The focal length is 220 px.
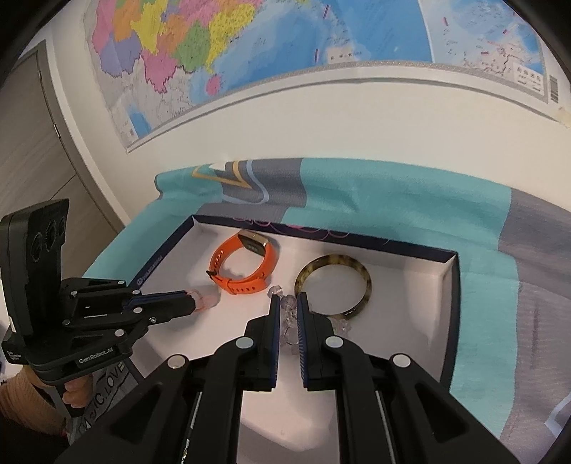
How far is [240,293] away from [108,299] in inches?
4.76

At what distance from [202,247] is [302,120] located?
0.647ft

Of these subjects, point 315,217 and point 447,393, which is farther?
point 315,217

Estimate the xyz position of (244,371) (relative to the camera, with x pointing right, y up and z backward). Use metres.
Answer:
(-0.015, -0.044, -0.067)

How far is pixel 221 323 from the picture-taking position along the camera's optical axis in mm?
176

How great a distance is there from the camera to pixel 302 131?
0.239m

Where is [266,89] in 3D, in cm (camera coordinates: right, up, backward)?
(-2.4, 19.2, -21.6)

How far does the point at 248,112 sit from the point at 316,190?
0.143 meters

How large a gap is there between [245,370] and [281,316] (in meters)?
0.088

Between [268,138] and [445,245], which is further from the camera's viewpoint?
[268,138]

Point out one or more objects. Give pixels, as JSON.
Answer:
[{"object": "clear bead bracelet", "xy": [287, 303]}]

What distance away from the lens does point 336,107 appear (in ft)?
0.648

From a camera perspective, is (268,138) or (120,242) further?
(120,242)

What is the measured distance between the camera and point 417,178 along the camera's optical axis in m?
0.189

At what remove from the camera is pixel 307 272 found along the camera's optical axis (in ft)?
0.606

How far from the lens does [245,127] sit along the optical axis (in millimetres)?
275

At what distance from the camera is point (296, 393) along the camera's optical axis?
0.122 meters

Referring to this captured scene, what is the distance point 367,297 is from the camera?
150mm
